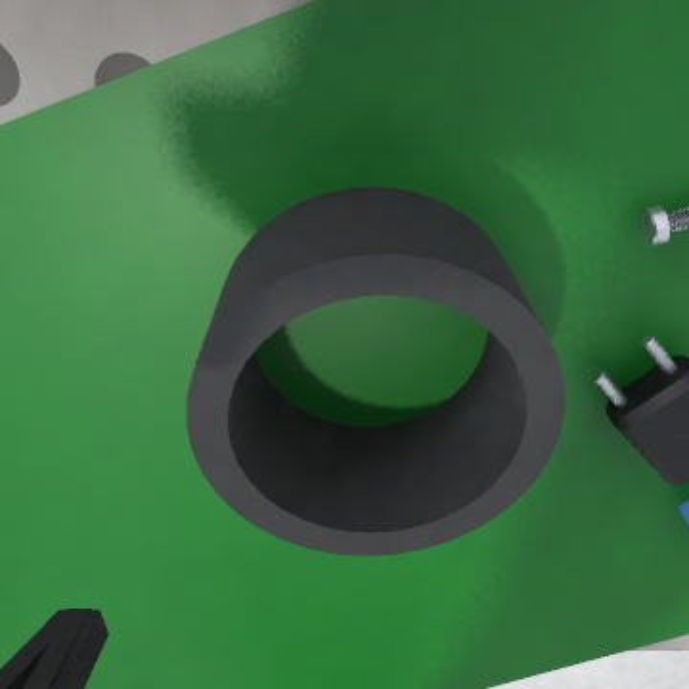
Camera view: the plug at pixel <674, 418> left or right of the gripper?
Right!
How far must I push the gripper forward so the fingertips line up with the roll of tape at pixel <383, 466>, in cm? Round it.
It's 9 centimeters.
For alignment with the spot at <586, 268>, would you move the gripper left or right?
Right for the spot at <586, 268>.
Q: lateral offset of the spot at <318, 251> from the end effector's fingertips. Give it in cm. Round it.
It's 2 centimeters to the left.
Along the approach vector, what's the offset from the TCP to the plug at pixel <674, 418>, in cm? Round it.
I'd say 10 centimeters.
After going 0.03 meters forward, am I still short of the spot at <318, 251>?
yep
